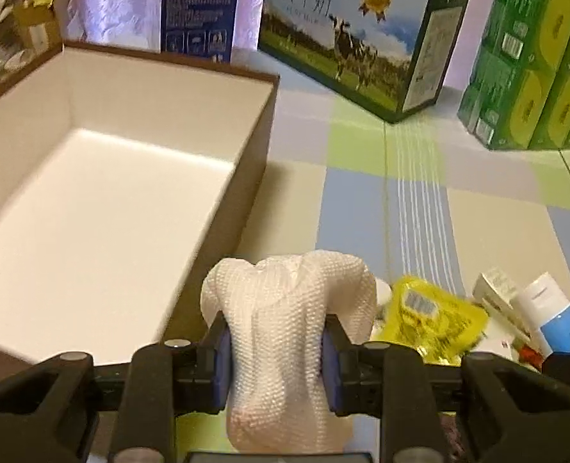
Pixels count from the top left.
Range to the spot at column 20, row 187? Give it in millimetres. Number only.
443
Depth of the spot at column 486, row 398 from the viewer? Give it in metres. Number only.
0.077
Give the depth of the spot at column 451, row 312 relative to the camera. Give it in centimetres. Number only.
35.7
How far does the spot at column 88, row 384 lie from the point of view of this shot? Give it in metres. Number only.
0.090
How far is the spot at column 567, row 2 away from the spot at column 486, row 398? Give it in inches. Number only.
23.8
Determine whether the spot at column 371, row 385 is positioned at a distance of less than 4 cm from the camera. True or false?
false
